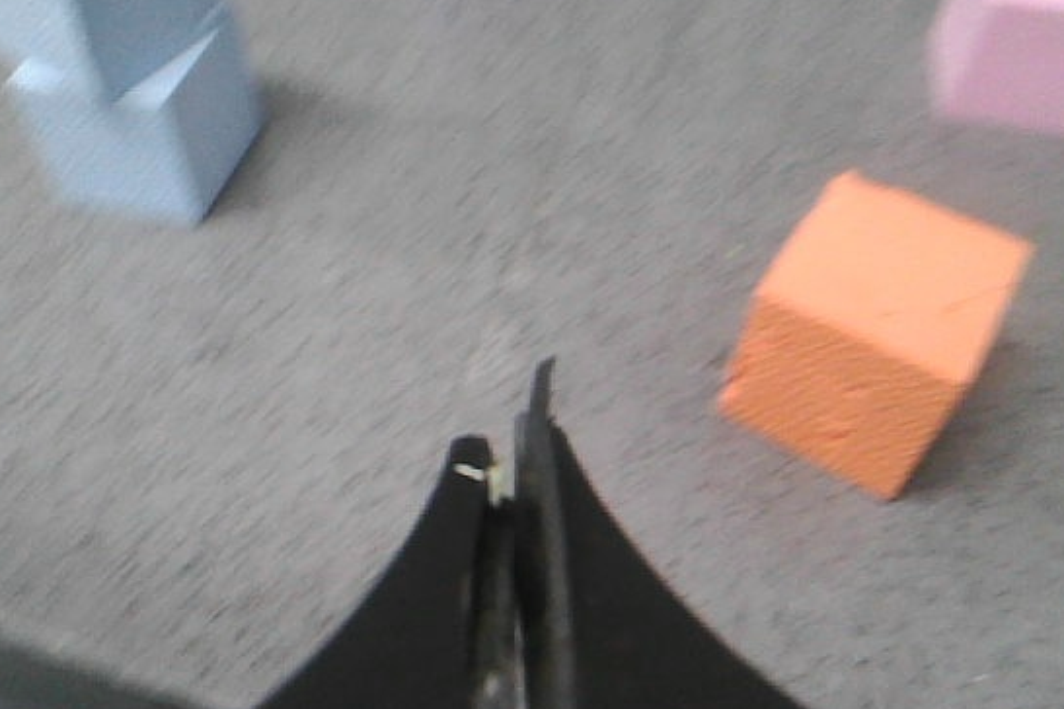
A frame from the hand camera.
the orange cube at <877, 310> depth (from camera): 27 cm
length estimate for the orange cube at <877, 310>: 9 cm
